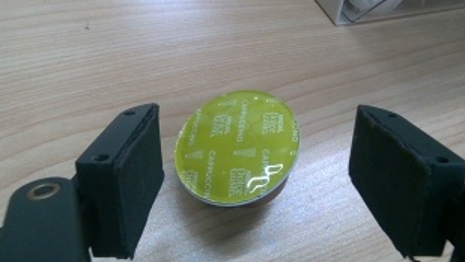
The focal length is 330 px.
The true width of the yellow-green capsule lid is 0.046 m.
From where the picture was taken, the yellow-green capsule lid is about 0.124 m away.
